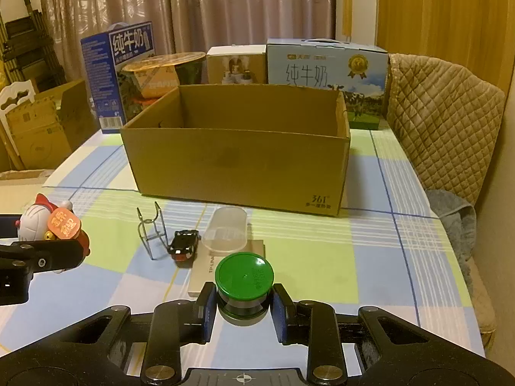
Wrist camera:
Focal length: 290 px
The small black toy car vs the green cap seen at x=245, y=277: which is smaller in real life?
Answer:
green cap
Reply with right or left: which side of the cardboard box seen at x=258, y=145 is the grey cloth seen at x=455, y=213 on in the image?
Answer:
right
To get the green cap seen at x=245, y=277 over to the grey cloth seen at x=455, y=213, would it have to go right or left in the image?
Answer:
right
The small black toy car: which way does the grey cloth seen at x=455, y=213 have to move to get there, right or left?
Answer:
left
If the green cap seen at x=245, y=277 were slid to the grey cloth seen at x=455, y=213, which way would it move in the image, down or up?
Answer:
up
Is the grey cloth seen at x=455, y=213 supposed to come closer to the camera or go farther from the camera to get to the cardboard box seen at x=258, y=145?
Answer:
closer
